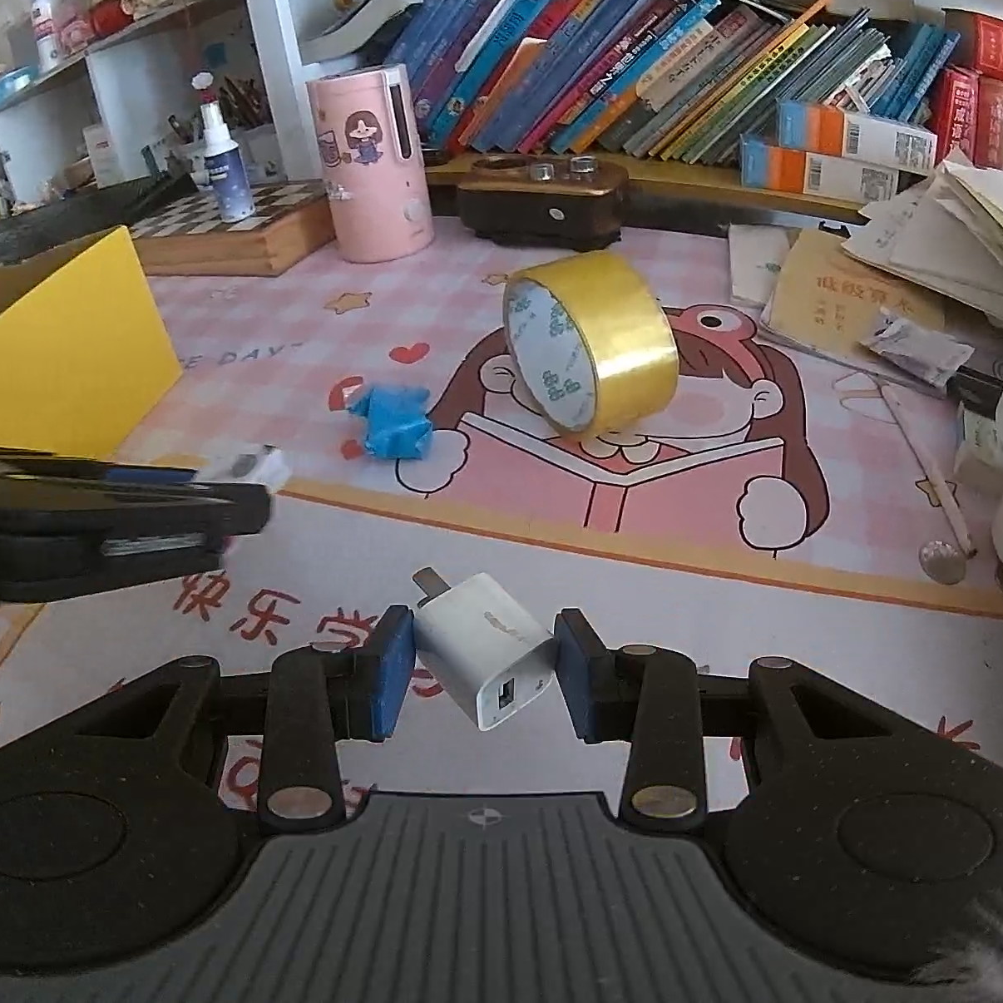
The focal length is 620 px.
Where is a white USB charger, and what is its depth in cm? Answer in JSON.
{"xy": [487, 645], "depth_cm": 12.7}
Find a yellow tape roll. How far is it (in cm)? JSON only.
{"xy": [590, 342], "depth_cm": 24.4}
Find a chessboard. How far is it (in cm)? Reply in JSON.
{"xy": [237, 229], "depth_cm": 49.3}
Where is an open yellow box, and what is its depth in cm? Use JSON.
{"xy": [30, 346], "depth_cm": 26.8}
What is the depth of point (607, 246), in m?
0.47
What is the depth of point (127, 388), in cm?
34.8
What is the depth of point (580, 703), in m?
0.10
